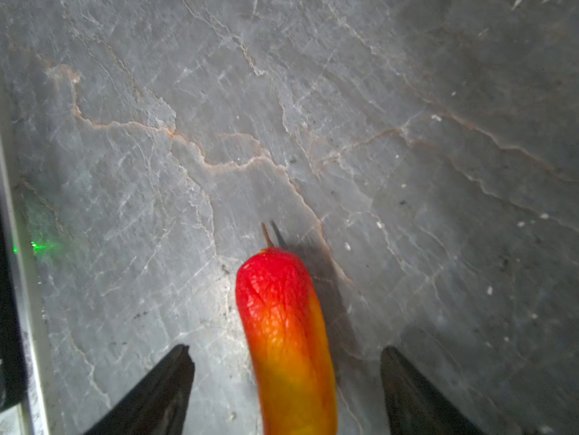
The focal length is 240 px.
depth of point (x=362, y=161): 12.5 cm
camera depth of point (x=426, y=96): 12.2 cm
true distance point (x=113, y=244) to point (x=362, y=161): 15.6 cm
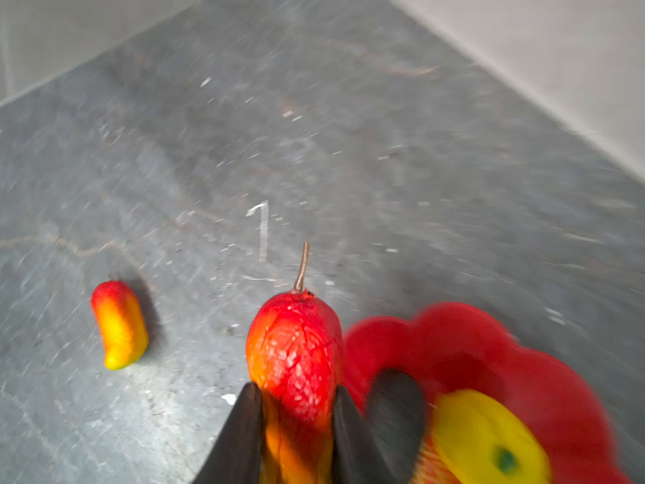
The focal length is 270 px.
depth of point (x=67, y=455): 22.5 cm
camera depth of point (x=599, y=376): 28.7 cm
true distance point (x=127, y=299) to point (x=599, y=376): 46.3 cm
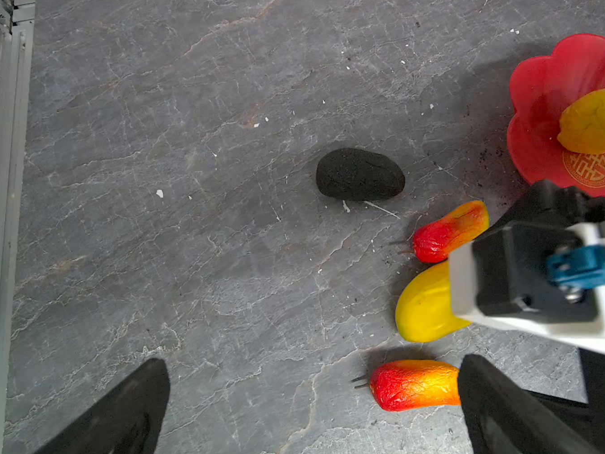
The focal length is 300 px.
depth of point (x=181, y=366): 29.9 cm
camera depth of point (x=271, y=153): 35.0 cm
true distance point (x=170, y=249) to point (x=453, y=375): 29.4 cm
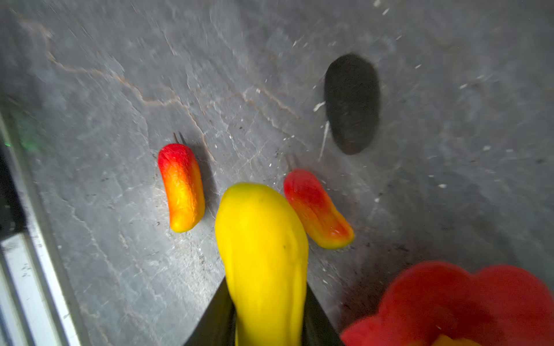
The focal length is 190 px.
depth of point (x=334, y=293): 20.8 cm
camera depth of point (x=365, y=239): 21.3 cm
true distance point (x=233, y=293) to point (x=334, y=293): 17.9 cm
